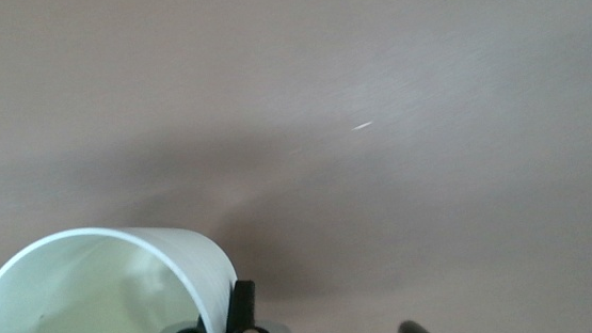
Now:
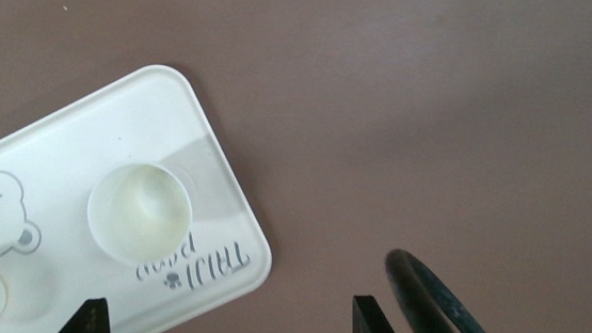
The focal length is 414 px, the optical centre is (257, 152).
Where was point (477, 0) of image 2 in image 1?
[316, 276]
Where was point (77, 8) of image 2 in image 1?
out of view
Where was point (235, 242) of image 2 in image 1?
out of view
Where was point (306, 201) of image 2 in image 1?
out of view
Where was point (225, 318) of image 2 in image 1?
out of view
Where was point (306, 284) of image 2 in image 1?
out of view
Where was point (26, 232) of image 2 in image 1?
out of view
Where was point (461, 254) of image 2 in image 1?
out of view
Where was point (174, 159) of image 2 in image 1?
out of view
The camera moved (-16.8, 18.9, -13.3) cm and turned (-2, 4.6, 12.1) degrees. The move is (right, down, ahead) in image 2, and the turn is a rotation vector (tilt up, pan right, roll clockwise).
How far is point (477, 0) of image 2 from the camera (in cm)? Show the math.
In image 1: (316, 276)
Lens distortion: small
With the camera's turn undone = (316, 276) rotated by (2, -4.6, -12.1) degrees = (305, 248)
Shift in y = 248 - 0 = 248 px
Pixels from centre = 248 - 152 = 96 px
Depth = (focal length * move down - pixels from centre * move ahead) / shift = (414 * 18.9 - 96 * (-13.3)) / 248 = (7824.6 - (-1276.8)) / 248 = 9101.4 / 248 = 36.7 cm
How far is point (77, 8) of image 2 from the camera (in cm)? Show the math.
In image 1: out of view, so can't triangulate
Depth ~ 37.0 cm
